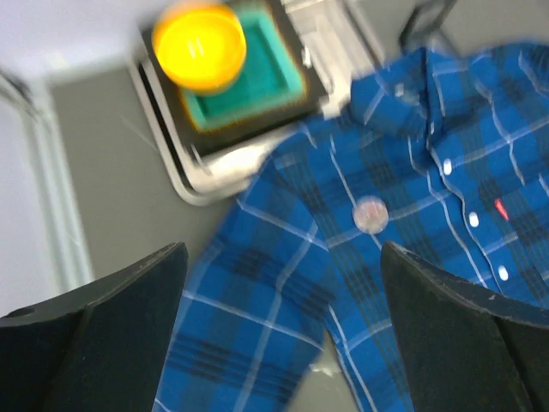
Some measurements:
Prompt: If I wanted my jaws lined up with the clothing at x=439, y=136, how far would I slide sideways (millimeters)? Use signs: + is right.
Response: +215

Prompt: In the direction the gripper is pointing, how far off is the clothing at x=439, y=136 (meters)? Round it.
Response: 0.29

